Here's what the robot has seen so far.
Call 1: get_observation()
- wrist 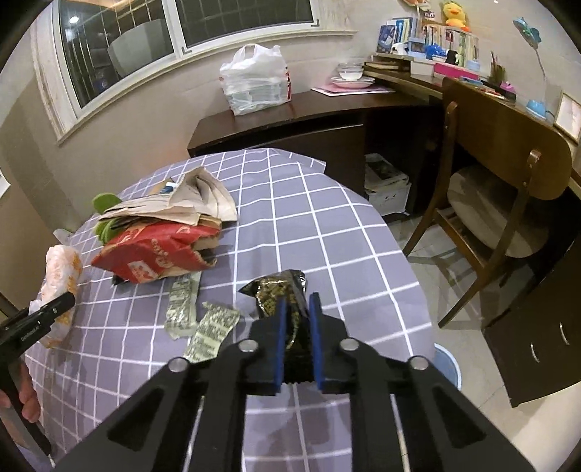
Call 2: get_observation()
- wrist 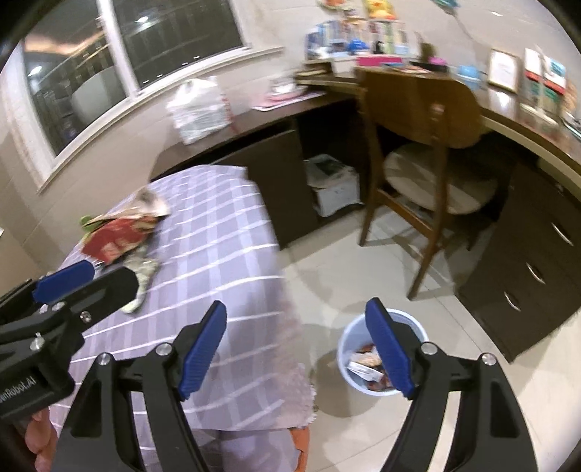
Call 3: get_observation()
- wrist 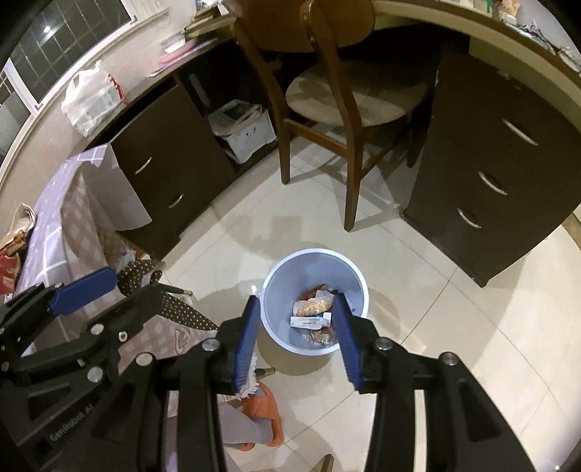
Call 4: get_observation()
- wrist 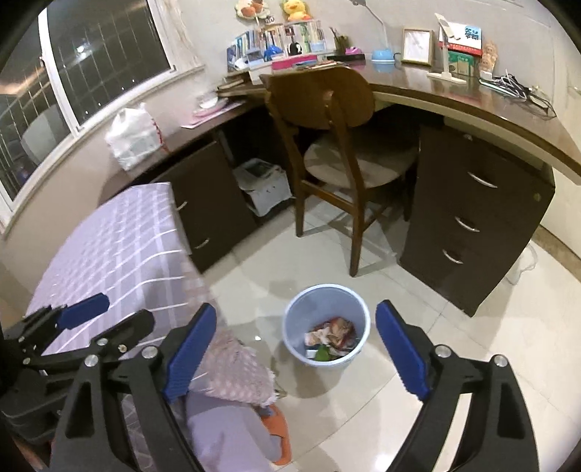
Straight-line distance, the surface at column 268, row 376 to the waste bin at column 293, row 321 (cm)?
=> 20.0 centimetres.
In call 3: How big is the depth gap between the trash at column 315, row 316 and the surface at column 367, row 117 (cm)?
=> 13.3 centimetres.
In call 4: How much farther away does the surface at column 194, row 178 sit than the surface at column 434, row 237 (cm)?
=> 21.6 centimetres.
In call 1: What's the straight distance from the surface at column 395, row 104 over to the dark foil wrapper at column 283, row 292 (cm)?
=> 83.3 centimetres.
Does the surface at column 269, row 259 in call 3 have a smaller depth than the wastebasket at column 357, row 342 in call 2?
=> Nope.
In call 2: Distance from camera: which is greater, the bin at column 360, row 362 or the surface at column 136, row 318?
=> The bin at column 360, row 362.
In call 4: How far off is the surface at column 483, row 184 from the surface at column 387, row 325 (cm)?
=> 55.1 centimetres.
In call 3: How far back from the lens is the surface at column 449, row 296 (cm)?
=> 61.9 centimetres.
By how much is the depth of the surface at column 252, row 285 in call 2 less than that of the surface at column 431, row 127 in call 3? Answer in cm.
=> 21.9 centimetres.
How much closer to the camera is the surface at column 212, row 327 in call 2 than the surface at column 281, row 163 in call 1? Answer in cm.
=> 20.0 centimetres.
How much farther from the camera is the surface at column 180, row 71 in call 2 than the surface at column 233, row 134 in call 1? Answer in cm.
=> 23.8 centimetres.
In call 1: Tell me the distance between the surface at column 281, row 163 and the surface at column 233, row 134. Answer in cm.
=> 42.4 centimetres.
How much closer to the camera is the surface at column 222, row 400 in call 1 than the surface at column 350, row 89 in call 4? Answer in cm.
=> 40.2 centimetres.
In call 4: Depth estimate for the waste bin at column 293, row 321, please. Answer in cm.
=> 67.3 centimetres.
